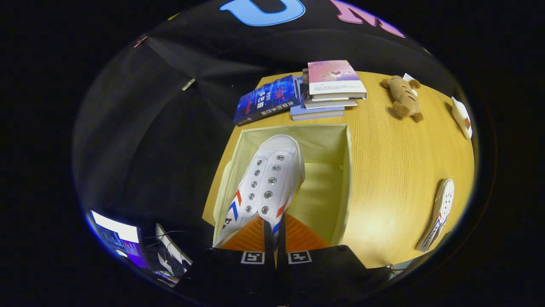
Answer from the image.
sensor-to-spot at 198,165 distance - 74.4 centimetres
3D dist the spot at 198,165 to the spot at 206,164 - 5.4 centimetres
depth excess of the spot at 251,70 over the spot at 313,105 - 28.6 centimetres
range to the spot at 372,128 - 32.0 centimetres
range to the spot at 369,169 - 28.8 centimetres
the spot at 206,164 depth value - 78.3 centimetres
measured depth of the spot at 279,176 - 14.6 centimetres
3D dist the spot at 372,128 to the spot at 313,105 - 19.0 centimetres
